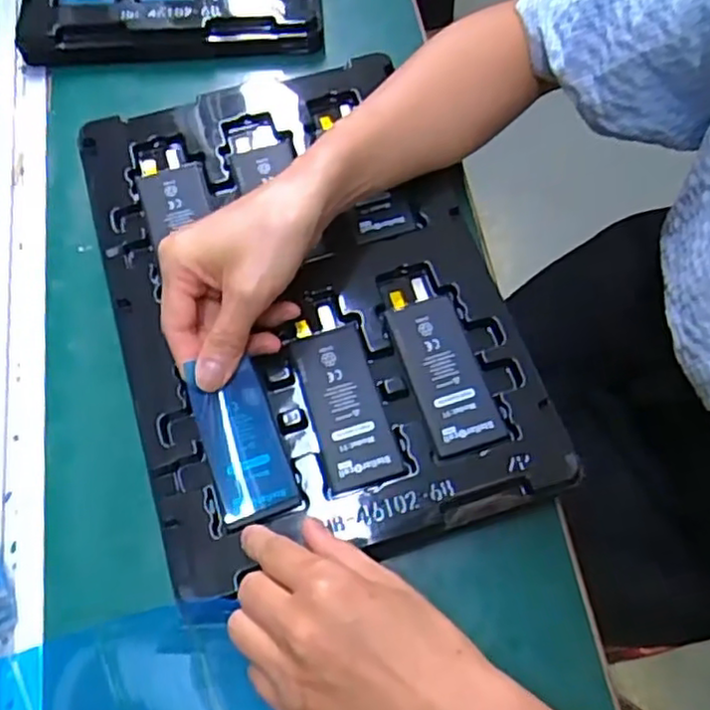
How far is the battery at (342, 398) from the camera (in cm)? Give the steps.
Edge pixels: (321, 333), (369, 484)
Physical size ≈ 9.5 cm
Size in pixels = √((369 − 321)² + (484 − 333)²) = 158 px
Focal length ≈ 680 px
Depth = focal length × physical size ÷ size in pixels = 680 × 9.5 ÷ 158 = 40.9 cm
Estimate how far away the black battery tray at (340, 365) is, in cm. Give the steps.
Edge pixels: (272, 81), (374, 557)
Physical size ≈ 31.0 cm
Size in pixels = √((374 − 272)² + (557 − 81)²) = 487 px
Depth = focal length × physical size ÷ size in pixels = 680 × 31.0 ÷ 487 = 43.3 cm
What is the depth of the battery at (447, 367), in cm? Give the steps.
Edge pixels: (416, 301), (475, 448)
Physical size ≈ 9.5 cm
Size in pixels = √((475 − 416)² + (448 − 301)²) = 158 px
Depth = focal length × physical size ÷ size in pixels = 680 × 9.5 ÷ 158 = 40.9 cm
